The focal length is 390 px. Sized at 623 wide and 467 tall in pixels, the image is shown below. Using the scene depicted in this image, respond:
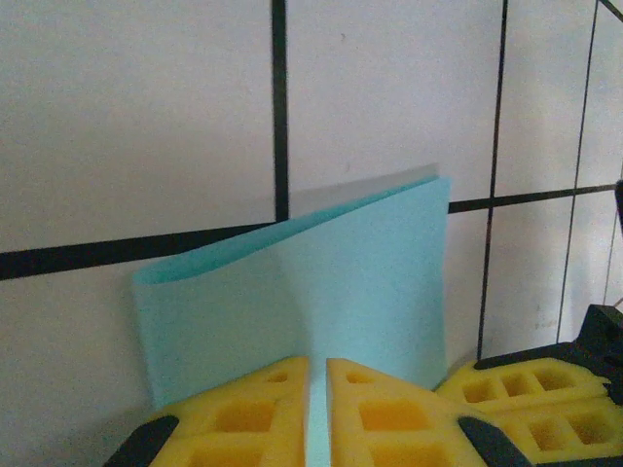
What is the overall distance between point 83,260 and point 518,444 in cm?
12.3

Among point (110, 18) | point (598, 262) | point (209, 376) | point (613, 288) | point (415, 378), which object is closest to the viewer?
point (110, 18)

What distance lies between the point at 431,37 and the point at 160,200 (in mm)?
92

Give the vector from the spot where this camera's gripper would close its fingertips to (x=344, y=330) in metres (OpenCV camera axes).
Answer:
(0.008, -0.008, 0.011)

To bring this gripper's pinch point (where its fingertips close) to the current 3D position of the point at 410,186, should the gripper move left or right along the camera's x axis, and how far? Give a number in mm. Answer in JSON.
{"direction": "right", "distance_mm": 29}

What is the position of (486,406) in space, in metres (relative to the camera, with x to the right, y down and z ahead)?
(0.058, 0.056, 0.126)

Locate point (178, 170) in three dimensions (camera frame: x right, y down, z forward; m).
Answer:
(-0.024, -0.012, 0.070)

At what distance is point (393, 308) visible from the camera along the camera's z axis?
11.8 cm

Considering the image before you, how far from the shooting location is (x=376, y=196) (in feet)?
0.348

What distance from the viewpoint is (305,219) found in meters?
0.091

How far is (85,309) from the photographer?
6.3 centimetres

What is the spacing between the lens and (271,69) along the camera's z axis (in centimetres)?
8.0

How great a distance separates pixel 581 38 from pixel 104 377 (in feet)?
0.801

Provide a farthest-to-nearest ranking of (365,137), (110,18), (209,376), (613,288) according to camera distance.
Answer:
(613,288)
(365,137)
(209,376)
(110,18)

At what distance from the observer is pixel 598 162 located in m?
0.236

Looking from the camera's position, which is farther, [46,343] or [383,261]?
[383,261]

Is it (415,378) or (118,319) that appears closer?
(118,319)

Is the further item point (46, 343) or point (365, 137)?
point (365, 137)

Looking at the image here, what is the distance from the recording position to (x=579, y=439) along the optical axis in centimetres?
11.3

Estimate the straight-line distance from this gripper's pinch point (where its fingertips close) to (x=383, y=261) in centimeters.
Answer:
3.8

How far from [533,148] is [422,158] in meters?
0.085

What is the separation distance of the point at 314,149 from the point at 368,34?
0.111ft

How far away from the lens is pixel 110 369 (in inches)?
2.65

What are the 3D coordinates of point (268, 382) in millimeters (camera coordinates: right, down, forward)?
(-8, 29, 77)

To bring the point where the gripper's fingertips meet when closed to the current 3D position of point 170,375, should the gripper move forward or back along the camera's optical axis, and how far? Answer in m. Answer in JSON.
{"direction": "back", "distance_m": 0.019}

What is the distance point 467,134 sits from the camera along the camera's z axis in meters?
0.133
